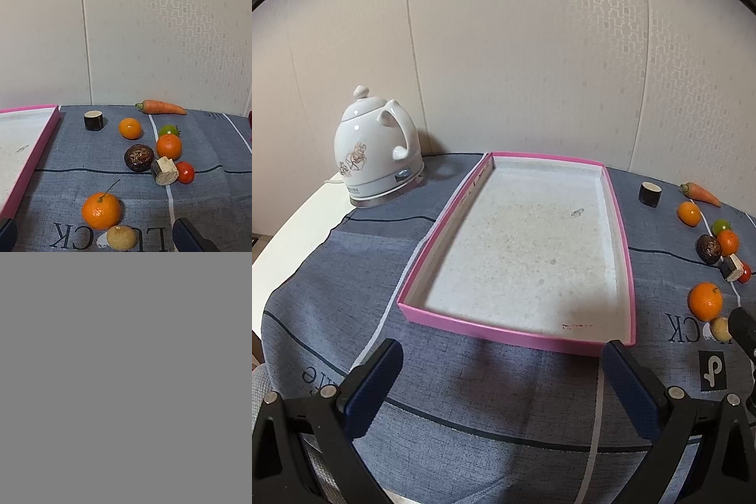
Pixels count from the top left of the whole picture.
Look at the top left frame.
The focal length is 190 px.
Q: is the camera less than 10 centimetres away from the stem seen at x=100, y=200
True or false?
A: False.
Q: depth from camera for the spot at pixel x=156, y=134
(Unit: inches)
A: It's about 13.1 inches away.
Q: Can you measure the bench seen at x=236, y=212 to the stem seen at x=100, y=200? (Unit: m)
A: About 0.175 metres, straight-line.
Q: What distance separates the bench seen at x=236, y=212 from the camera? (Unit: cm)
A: Close to 19.3 centimetres.
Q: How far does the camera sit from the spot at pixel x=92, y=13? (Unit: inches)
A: Roughly 12.8 inches.
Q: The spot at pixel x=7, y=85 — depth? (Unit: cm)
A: 38.7 centimetres or so.
